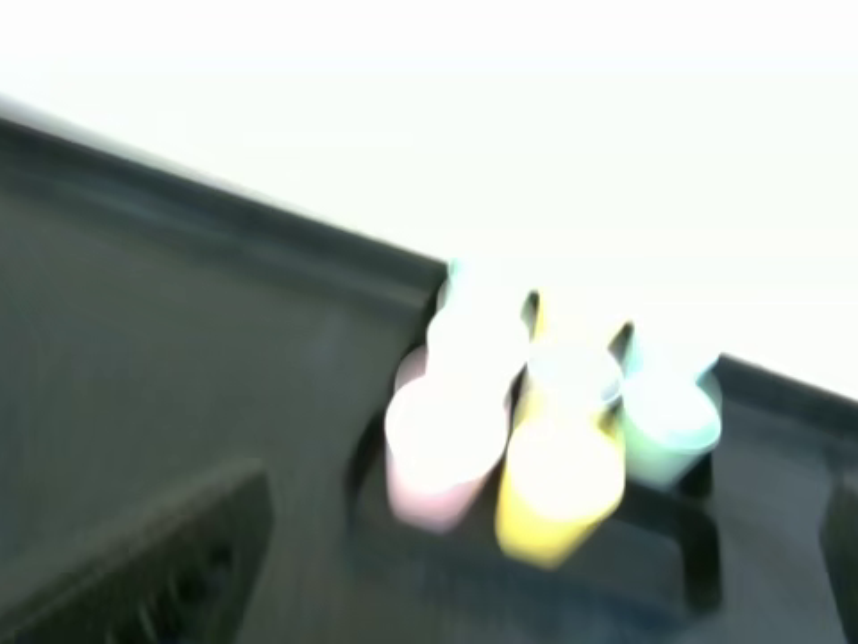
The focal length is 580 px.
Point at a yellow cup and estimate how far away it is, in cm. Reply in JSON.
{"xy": [562, 480], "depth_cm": 35.5}
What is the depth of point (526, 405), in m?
0.45
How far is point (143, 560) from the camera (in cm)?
6.8
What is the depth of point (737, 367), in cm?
56.8
